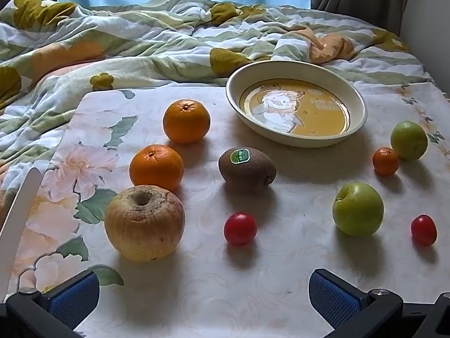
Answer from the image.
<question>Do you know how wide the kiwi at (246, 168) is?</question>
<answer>I'd say 5.9 cm.</answer>
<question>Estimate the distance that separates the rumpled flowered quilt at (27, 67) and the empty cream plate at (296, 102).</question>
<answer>Straight line: 83.2 cm.</answer>
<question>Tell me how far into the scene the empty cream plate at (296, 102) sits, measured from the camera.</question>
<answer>Approximately 45.7 cm.</answer>
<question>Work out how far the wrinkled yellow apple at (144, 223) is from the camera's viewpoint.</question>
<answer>About 26.3 cm.</answer>
